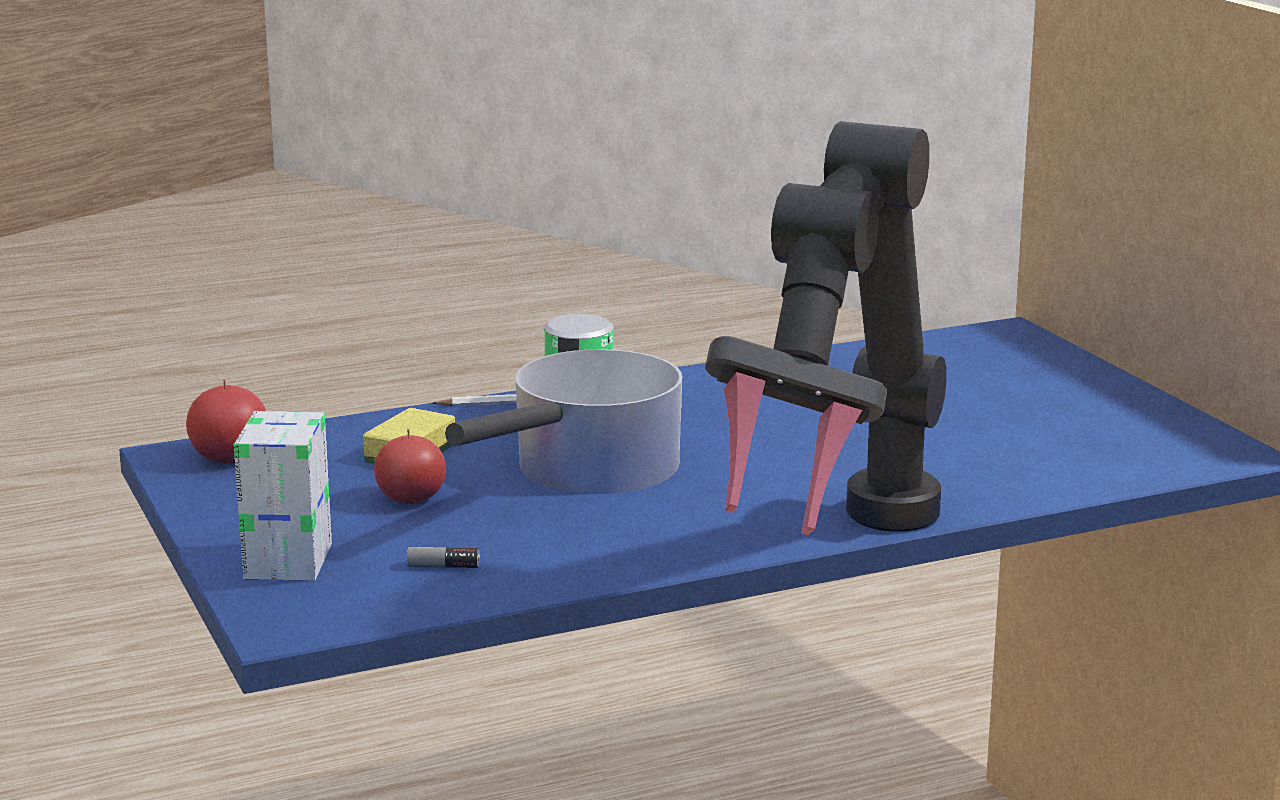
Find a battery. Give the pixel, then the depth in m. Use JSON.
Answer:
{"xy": [443, 557], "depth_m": 1.984}

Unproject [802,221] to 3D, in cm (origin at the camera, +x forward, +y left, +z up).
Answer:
(184.1, -13.8, 15.2)

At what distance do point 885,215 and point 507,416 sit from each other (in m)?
0.414

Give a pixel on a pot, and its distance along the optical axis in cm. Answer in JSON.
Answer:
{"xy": [590, 432], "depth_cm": 213.3}

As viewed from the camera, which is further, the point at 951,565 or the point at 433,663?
the point at 951,565

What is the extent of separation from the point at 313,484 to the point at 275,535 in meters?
0.058

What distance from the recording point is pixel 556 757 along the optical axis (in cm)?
298.3

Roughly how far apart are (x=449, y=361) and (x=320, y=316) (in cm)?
43.4

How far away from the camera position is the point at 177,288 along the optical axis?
500.6cm

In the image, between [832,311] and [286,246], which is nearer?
[832,311]

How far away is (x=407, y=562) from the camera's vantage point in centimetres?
198.7

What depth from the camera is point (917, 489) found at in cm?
207.8

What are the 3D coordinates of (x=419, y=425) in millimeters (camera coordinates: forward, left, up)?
(2248, 229, -26)

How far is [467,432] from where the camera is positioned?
6.537 feet

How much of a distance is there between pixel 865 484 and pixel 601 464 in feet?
0.861

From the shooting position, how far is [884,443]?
2.059 m

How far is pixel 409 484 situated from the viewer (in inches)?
82.72

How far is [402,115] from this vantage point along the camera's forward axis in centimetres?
565.5

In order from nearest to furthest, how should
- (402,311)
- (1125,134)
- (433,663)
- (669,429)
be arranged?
(669,429) → (1125,134) → (433,663) → (402,311)
